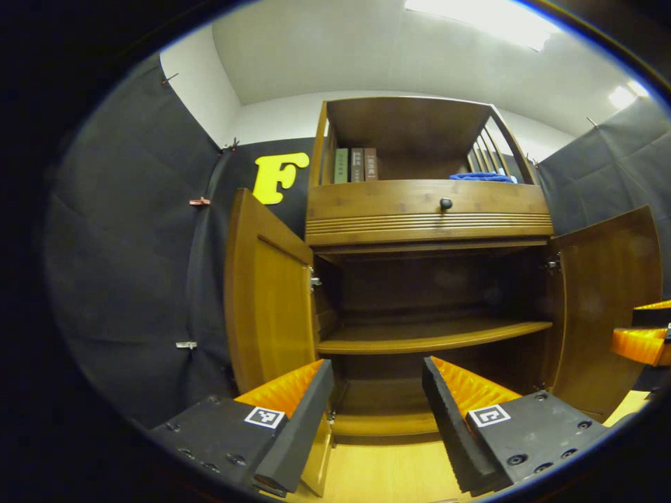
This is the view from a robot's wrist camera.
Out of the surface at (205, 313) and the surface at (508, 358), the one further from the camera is the surface at (205, 313).
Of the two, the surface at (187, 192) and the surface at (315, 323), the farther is the surface at (187, 192).
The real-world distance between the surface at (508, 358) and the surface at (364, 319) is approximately 51.4 centimetres.
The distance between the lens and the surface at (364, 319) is 72.6 centimetres.
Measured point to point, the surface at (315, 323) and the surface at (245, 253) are 29.1 centimetres apart.
